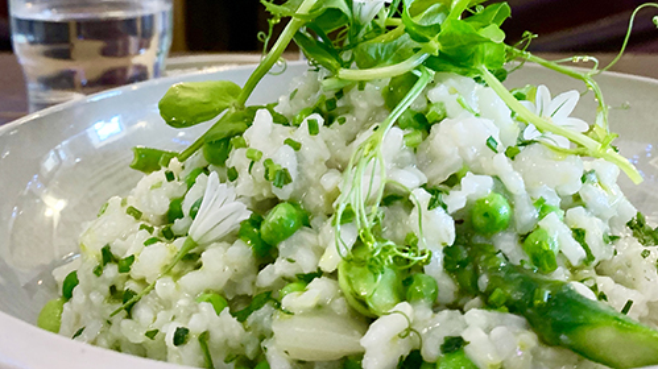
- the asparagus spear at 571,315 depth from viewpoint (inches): 12
